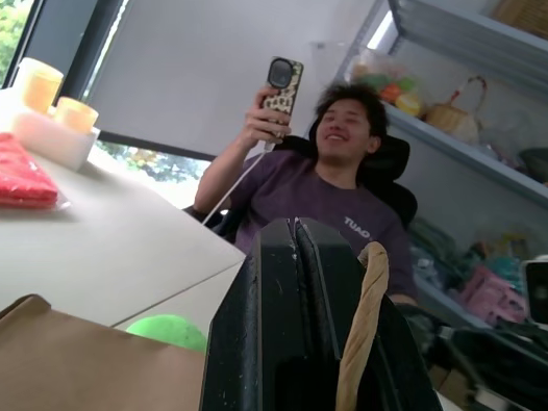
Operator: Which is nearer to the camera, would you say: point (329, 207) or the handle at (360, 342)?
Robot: handle at (360, 342)
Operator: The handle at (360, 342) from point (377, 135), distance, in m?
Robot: 1.070
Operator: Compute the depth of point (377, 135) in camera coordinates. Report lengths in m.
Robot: 1.079
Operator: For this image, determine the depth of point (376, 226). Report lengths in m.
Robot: 1.053
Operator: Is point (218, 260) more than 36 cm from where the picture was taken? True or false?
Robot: True.
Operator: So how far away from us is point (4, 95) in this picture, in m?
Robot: 0.574
